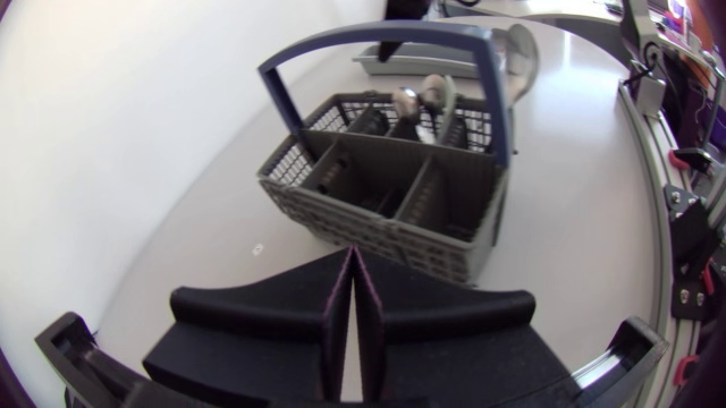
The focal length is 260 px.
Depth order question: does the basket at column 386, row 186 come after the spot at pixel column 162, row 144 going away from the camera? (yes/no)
No
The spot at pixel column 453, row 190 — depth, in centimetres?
22.6
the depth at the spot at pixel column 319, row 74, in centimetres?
75.9
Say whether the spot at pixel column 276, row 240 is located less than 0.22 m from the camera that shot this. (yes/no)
No
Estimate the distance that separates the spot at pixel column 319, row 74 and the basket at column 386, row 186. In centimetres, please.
61.1
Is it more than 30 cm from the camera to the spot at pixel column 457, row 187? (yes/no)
No
